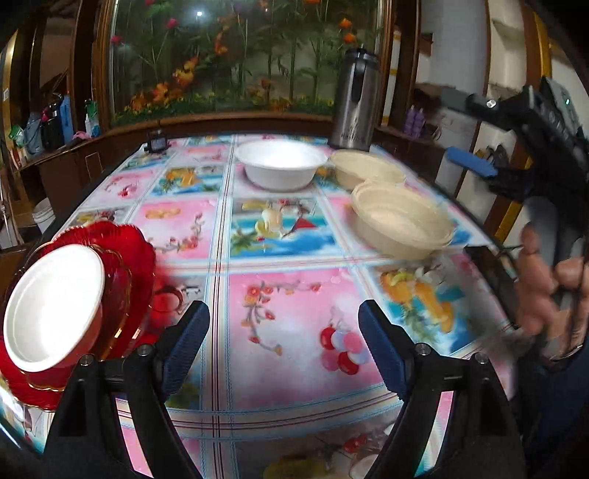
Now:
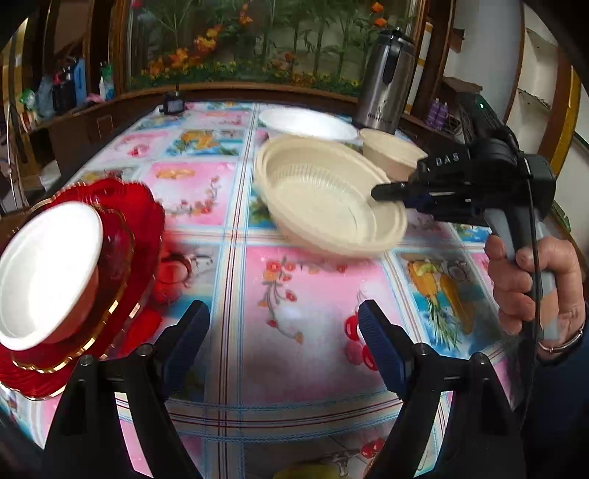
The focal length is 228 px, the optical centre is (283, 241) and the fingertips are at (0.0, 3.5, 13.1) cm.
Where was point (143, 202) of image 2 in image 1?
[135, 242]
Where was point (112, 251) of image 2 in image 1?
[113, 287]
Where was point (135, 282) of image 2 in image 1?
[135, 311]
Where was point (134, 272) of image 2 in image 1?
[133, 303]
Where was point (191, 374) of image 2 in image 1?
[188, 386]
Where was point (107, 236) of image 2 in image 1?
[108, 275]
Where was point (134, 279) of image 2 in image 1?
[133, 309]
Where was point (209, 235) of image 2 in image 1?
[196, 267]
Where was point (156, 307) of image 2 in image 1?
[154, 331]
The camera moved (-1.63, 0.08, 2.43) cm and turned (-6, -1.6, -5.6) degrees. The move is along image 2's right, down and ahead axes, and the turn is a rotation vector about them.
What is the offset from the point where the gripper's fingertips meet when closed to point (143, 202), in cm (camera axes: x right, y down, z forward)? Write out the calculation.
Match in image 1: (135, 242)
Lens distortion: too large to triangulate
Estimated depth ≈ 15.6 cm
Right of the camera ≈ -11.3 cm
Down from the camera ≈ -3.1 cm
From the fingertips = (right, down, depth) - fingertips = (-11.3, -3.1, 15.6) - (0.0, 3.5, 13.1) = (-11.3, -6.6, 2.5) cm
Between the fingers? no
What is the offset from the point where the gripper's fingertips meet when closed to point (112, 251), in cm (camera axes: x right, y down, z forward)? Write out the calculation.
Match in image 1: (113, 287)
Lens distortion: too large to triangulate
Estimated depth ≈ 14.2 cm
Right of the camera ≈ -13.5 cm
Down from the camera ≈ 0.8 cm
From the fingertips = (right, down, depth) - fingertips = (-13.5, 0.8, 14.2) - (0.0, 3.5, 13.1) = (-13.5, -2.7, 1.1) cm
Between the fingers? no
